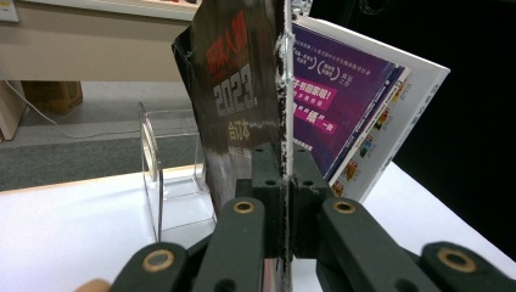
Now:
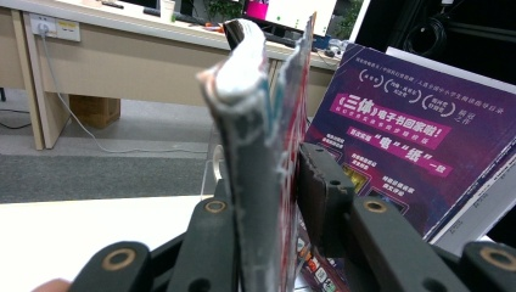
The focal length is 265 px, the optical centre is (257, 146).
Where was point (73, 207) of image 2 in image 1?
[18, 194]
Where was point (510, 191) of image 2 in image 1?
[390, 140]
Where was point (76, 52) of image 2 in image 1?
[16, 35]
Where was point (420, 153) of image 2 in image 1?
[316, 115]
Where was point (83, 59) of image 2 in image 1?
[26, 41]
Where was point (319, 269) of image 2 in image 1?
hidden
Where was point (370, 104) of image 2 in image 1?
hidden
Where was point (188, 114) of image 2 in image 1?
[155, 91]
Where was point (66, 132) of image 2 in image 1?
[25, 121]
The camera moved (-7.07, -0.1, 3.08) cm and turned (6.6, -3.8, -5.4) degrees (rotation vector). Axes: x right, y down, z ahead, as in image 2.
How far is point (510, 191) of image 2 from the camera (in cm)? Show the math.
Match in image 1: (390, 140)
Lens distortion: small
Without the rotation = (390, 140) rotated by (-6.6, 3.8, 5.4) degrees = (412, 185)
Shift in x = 412 - 510 = -98 px
Pixels from centre = 412 - 257 = 155 px
Depth = (focal length · move right - pixels from centre · move ahead) / shift = (265 · (-7.07) - 155 · 3.08) / (-98) = (-1873.55 - 477.4) / (-98) = -2350.95 / (-98) = 24.0 cm
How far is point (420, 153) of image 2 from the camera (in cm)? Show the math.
Match in image 1: (316, 115)
Lens distortion: small
Without the rotation = (316, 115) rotated by (-6.6, 3.8, 5.4) degrees = (336, 152)
Shift in x = 336 - 420 = -84 px
Pixels from centre = 336 - 257 = 79 px
Depth = (focal length · move right - pixels from centre · move ahead) / shift = (265 · (-7.07) - 79 · 3.08) / (-84) = (-1873.55 - 243.32) / (-84) = -2116.87 / (-84) = 25.2 cm
